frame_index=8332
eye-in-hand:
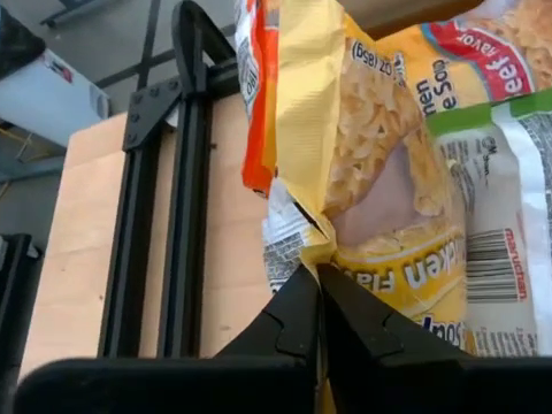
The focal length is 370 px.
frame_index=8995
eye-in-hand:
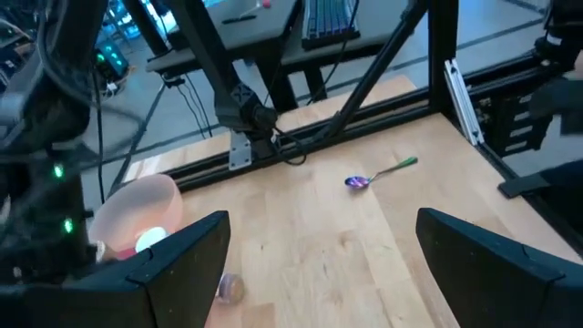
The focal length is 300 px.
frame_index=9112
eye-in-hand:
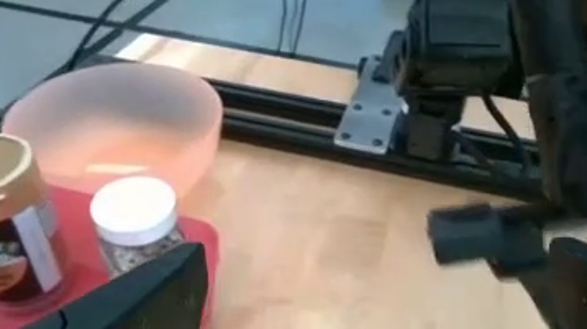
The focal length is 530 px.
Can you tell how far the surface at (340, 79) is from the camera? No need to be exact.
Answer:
24in
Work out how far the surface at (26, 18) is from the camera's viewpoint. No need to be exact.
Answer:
104in
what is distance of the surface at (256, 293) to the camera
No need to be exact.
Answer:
15in
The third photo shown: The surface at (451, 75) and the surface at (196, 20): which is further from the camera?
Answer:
the surface at (196, 20)
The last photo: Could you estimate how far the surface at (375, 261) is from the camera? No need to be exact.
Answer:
16in
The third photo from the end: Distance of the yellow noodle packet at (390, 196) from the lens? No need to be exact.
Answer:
4in
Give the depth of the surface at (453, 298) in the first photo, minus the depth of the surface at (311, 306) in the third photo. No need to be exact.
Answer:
-10in
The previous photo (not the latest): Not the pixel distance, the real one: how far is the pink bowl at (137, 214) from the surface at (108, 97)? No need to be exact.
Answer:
156in
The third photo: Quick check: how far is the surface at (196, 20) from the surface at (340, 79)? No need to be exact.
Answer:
89in
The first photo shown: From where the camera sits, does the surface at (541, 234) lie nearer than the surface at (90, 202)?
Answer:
yes
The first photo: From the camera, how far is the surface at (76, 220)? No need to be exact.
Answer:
14in
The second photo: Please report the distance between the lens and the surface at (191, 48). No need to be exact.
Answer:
18in
